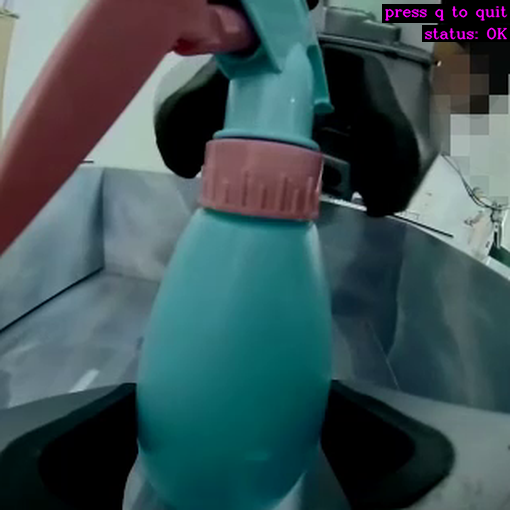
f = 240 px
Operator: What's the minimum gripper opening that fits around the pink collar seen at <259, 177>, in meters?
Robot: ~0.018 metres.
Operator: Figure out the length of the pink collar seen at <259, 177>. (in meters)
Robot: ~0.030 metres.
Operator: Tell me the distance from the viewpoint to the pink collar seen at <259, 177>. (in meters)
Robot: ~0.055 metres.
